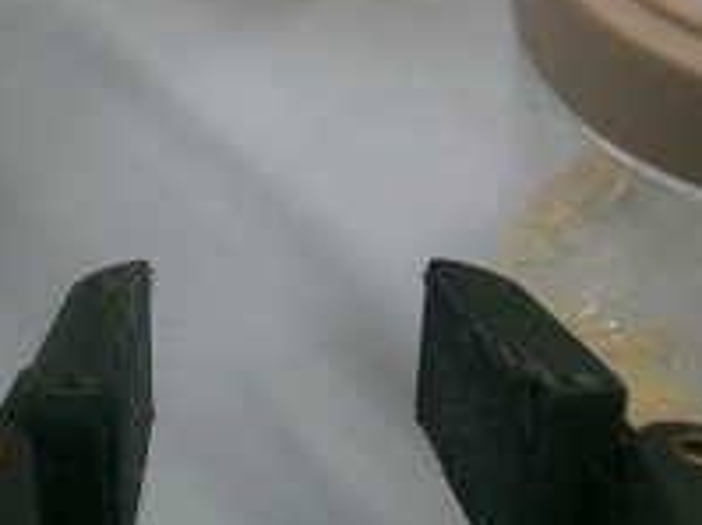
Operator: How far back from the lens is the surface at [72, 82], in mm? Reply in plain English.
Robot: The scene depth at the surface at [72, 82] is 243 millimeters.
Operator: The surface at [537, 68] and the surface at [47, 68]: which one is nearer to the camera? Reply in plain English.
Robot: Between the surface at [537, 68] and the surface at [47, 68], the lens is nearest to the surface at [537, 68].
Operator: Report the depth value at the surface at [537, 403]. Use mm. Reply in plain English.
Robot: The z-distance from the camera to the surface at [537, 403] is 73 millimeters.
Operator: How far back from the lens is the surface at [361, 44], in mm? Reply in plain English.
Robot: The surface at [361, 44] appears at a camera distance of 235 millimeters.
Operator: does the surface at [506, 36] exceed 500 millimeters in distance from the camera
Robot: nope
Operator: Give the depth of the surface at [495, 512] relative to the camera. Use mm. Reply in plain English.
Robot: The surface at [495, 512] appears at a camera distance of 81 millimeters.
